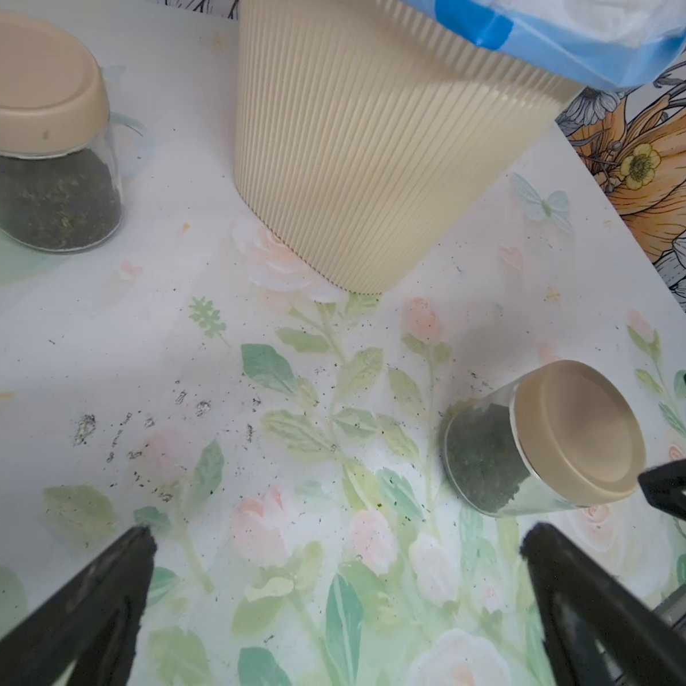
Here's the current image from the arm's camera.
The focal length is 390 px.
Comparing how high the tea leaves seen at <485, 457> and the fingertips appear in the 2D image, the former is higher.
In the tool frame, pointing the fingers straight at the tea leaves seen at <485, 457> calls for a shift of 10 centimeters right and 11 centimeters down.
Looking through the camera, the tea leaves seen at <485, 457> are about 27 centimeters away.
